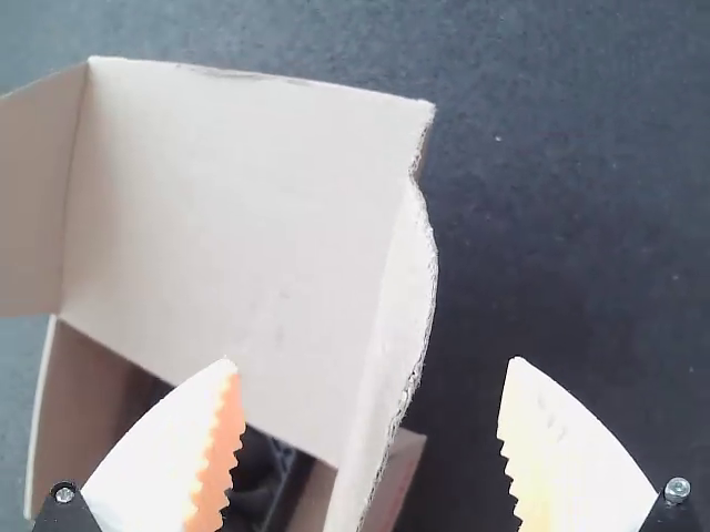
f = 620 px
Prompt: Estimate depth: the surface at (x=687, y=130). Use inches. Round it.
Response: ~10in

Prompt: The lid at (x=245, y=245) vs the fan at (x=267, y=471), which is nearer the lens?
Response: the lid

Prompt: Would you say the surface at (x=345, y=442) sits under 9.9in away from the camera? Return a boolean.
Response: true

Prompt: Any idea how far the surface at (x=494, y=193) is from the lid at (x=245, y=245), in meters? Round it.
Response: ~0.13m

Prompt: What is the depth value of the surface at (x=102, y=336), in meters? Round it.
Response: ~0.25m

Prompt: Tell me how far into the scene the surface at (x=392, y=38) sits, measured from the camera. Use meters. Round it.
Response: ~0.32m

